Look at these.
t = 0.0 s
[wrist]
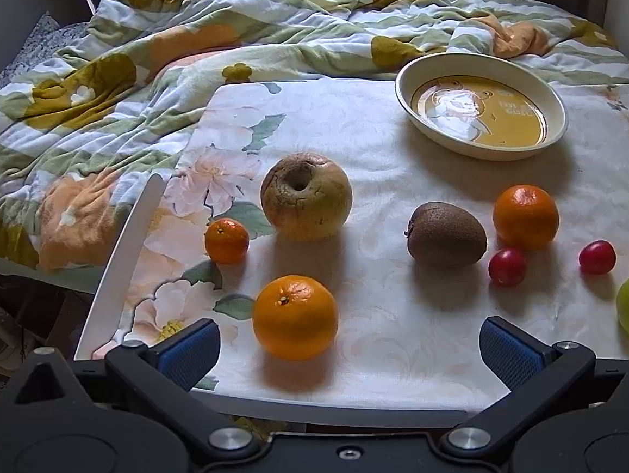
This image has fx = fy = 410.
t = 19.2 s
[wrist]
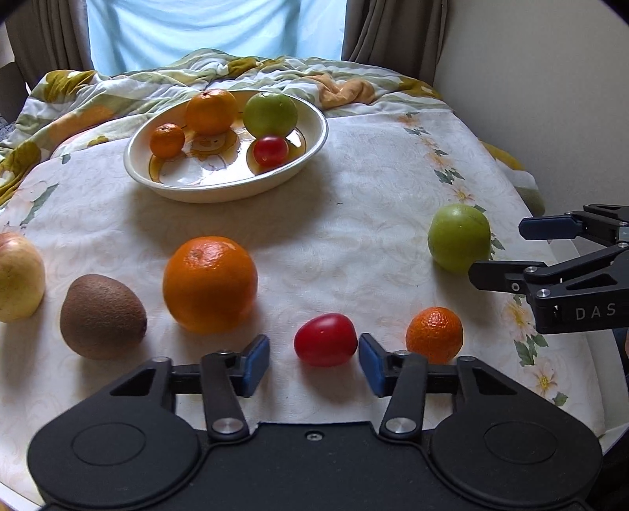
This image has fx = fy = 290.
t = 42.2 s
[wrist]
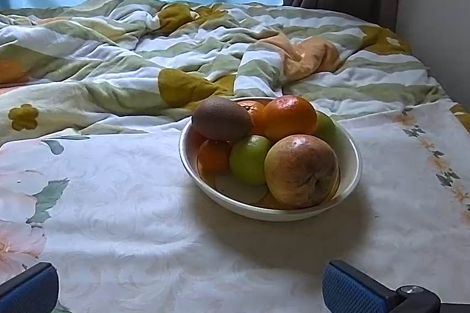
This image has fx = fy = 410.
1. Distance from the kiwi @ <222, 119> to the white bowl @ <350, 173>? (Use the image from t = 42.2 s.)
14.6 cm
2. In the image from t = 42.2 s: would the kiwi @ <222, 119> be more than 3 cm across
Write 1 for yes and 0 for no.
1
